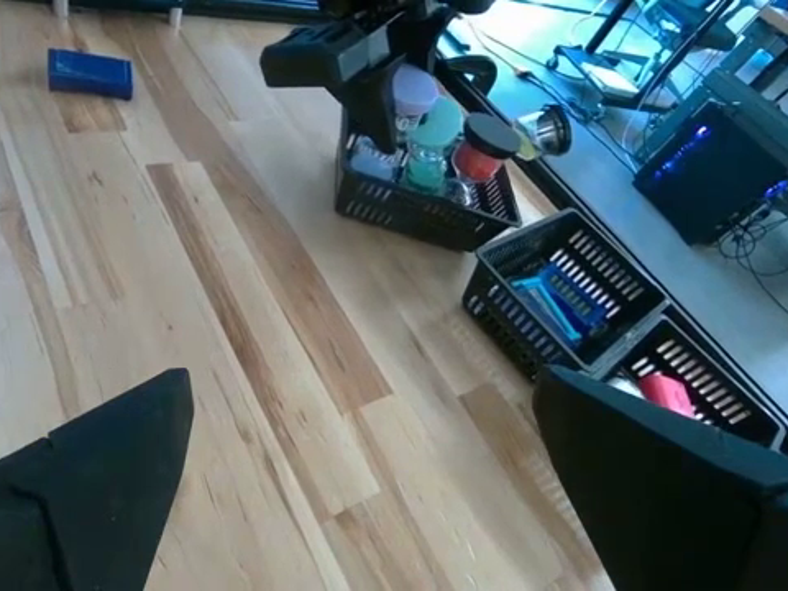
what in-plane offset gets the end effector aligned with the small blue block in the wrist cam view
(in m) left by 0.202 metres; up by 0.072 metres
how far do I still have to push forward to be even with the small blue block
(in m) 0.349 metres
